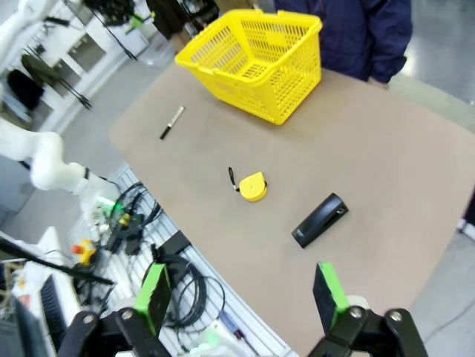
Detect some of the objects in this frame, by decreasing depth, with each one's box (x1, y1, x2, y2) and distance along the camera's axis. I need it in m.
1. yellow plastic basket: [175, 10, 321, 125], 0.815 m
2. black keyboard: [41, 275, 67, 352], 0.774 m
3. yellow tape measure: [229, 167, 267, 202], 0.592 m
4. black stapler: [292, 193, 349, 248], 0.467 m

